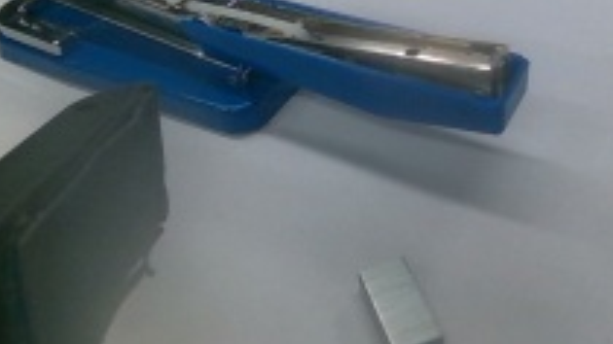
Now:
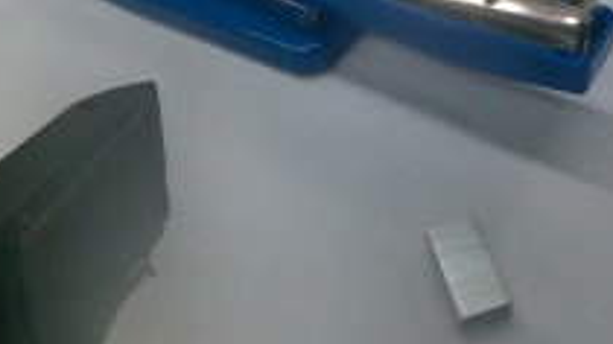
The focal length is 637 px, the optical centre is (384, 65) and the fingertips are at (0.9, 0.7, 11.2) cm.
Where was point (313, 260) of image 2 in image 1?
[246, 311]
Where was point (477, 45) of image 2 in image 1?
[401, 93]
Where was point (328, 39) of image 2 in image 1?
[260, 98]
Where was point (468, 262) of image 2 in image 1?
[400, 300]
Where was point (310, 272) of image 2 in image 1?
[243, 322]
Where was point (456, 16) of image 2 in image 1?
[381, 67]
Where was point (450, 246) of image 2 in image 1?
[383, 285]
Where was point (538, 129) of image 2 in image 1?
[463, 174]
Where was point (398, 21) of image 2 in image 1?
[327, 76]
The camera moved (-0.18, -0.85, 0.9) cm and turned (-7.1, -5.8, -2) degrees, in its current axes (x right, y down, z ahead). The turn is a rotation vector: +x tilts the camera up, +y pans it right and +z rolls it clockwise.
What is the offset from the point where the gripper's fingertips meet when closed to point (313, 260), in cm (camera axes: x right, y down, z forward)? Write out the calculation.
In image 1: (246, 311)
Lens distortion: small
Without the rotation = (246, 311) rotated by (7.1, 5.8, 2) degrees = (310, 217)
Disparity in y = 217 − 260 = -43 px
Pixels from centre = 217 − 65 = 152 px
Depth = (focal length × move down − pixels from centre × move ahead) / disparity = (637 × (-0.85) − 152 × 0.9) / (-43) = (-541.45 − 136.8) / (-43) = -678.25 / (-43) = 15.8 cm
Right of the camera = (x − centre x) × depth / focal length = (313 − 384) × 15.8 / 637 = -1.8 cm
Down from the camera = (y − centre y) × depth / focal length = (260 − 65) × 15.8 / 637 = 4.8 cm
Offset = (right, down, depth) − fingertips = (-1.8, 4.8, 15.8) − (0.9, 0.7, 11.2) = (-2.7, 4.1, 4.6) cm
Between the fingers? no
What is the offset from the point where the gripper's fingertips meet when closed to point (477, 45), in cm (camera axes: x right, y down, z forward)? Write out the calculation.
In image 1: (401, 93)
Lens distortion: small
Without the rotation = (401, 93) rotated by (7.1, 5.8, 2) degrees = (466, 16)
Disparity in y = 16 − 45 = -29 px
Pixels from centre = 16 − 65 = -49 px
Depth = (focal length × move down − pixels from centre × move ahead) / disparity = (637 × (-0.85) − (-49) × 0.9) / (-29) = (-541.45 − (-44.1)) / (-29) = -497.35 / (-29) = 17.2 cm
Right of the camera = (x − centre x) × depth / focal length = (477 − 384) × 17.2 / 637 = 2.5 cm
Down from the camera = (y − centre y) × depth / focal length = (45 − 65) × 17.2 / 637 = -0.5 cm
Offset = (right, down, depth) − fingertips = (2.5, -0.5, 17.2) − (0.9, 0.7, 11.2) = (1.6, -1.2, 6.0) cm
Between the fingers? no
